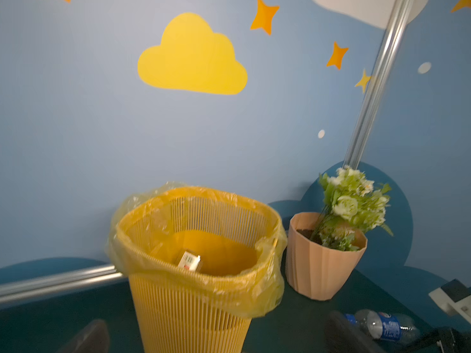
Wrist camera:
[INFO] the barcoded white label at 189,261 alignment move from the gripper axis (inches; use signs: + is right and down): [-2, 9]
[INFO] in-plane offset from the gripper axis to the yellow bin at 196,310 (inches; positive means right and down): [-1, 6]
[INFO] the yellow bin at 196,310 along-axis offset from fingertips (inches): 5
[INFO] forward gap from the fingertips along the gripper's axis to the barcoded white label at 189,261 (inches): 12
